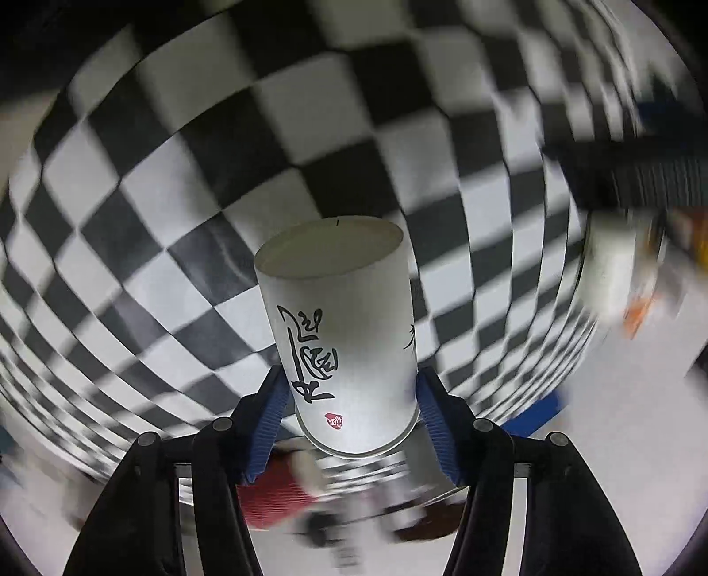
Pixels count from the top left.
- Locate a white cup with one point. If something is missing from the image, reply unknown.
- (343, 337)
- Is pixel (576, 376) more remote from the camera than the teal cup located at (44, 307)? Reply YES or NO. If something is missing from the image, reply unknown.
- unknown
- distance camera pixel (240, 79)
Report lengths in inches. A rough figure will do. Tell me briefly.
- Depth: 3 inches.
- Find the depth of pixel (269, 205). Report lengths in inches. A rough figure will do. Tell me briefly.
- About 5 inches.
